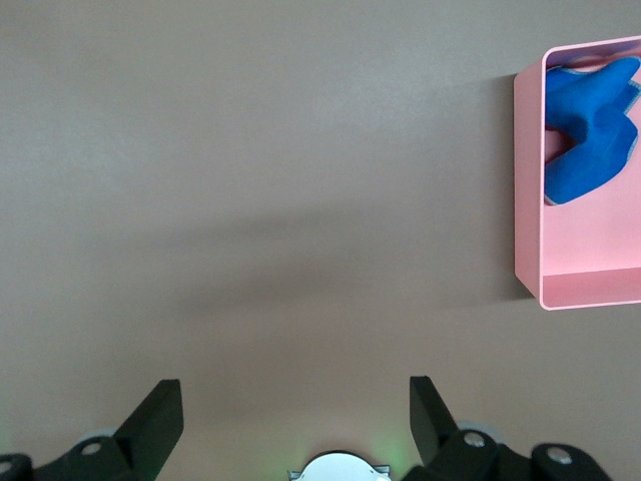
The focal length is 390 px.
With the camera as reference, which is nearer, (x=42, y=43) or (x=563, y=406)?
(x=42, y=43)

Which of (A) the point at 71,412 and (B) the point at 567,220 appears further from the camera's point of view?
(A) the point at 71,412

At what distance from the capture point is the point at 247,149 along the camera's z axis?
0.582 metres

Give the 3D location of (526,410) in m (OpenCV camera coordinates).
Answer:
(0.347, 0.287, 0.656)

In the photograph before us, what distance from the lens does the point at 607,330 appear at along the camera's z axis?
61.4cm

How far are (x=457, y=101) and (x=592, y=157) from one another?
0.188 meters

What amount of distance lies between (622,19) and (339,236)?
0.482m

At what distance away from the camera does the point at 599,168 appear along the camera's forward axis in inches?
20.29

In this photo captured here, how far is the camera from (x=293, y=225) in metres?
0.606

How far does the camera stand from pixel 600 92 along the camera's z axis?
477 millimetres

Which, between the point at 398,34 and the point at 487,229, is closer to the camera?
the point at 398,34

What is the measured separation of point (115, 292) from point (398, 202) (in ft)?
1.608

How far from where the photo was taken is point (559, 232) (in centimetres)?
58.3

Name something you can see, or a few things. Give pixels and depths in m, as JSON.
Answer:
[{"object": "pink bin", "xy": [527, 200], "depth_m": 0.525}]

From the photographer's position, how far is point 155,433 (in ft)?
0.414

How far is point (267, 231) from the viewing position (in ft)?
2.003

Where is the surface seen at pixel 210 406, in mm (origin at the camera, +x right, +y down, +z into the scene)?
(-201, 295, 691)

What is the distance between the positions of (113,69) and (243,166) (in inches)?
9.33
